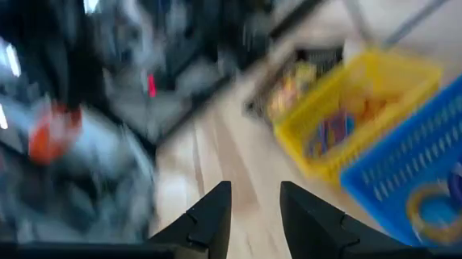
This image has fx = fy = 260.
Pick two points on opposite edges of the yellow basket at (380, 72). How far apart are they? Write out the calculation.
Actual span ≈ 15.6 cm
Edge pixels: (295, 161), (409, 57)
Span in pixels = √((409 - 295)² + (161 - 57)²) = 154 px
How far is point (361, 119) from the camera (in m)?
0.324
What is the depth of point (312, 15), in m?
0.621
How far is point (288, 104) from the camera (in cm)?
39.3
